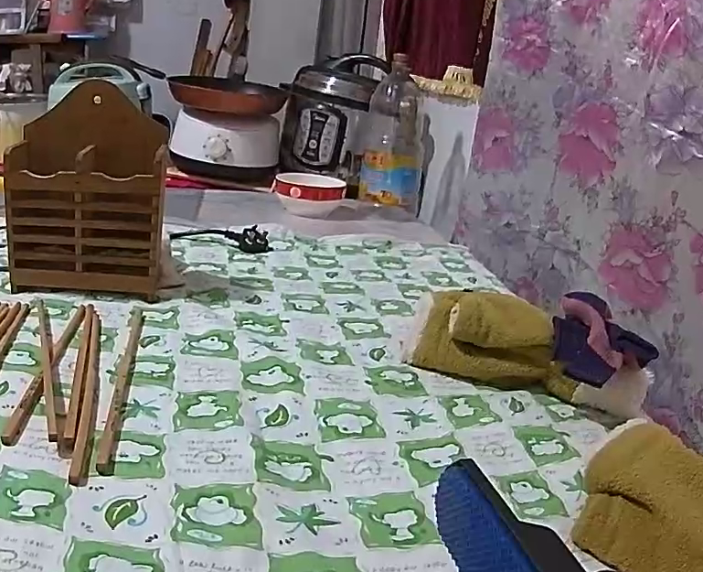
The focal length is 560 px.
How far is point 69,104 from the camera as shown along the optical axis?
18.42 inches

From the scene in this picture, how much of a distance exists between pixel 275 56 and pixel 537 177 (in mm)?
1914

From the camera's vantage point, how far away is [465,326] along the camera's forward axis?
439 mm

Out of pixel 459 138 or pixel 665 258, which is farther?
pixel 459 138

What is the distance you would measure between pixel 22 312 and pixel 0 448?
0.627ft

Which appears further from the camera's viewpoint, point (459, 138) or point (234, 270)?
point (459, 138)

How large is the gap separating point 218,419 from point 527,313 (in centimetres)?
25.8

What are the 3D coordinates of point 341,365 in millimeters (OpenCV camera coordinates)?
(-7, 61, 434)

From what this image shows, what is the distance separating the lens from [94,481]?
0.258 metres

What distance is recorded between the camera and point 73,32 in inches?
75.60

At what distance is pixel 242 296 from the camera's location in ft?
1.738

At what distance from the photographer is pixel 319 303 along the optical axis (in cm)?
54.6

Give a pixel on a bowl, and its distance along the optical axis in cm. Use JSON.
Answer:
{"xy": [310, 195], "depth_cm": 91.0}

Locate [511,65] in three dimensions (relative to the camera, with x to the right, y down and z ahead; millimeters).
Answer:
(258, -328, 792)

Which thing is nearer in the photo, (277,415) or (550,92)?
(277,415)

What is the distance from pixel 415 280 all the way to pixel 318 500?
0.415m

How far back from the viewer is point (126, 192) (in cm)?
45.5

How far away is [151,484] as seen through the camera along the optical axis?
0.266 metres
